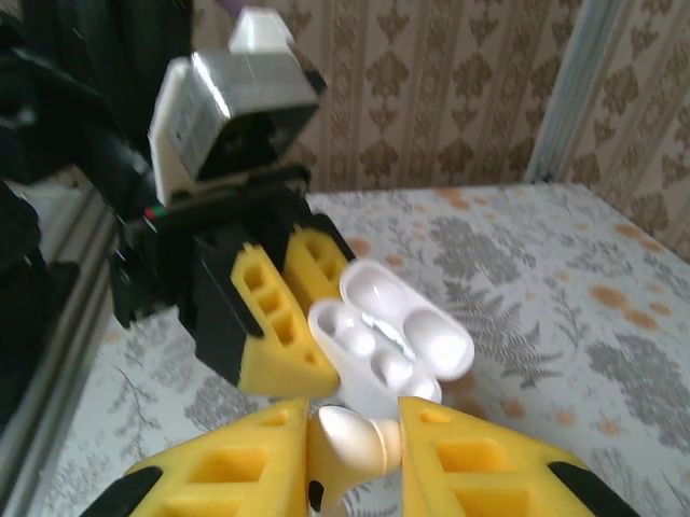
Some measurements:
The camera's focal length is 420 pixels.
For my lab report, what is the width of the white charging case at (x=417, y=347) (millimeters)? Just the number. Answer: 57
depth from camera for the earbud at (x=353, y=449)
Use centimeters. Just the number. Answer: 8.1
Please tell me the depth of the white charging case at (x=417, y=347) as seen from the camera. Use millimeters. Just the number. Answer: 162
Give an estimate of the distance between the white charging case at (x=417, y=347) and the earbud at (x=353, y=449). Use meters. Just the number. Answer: 0.085
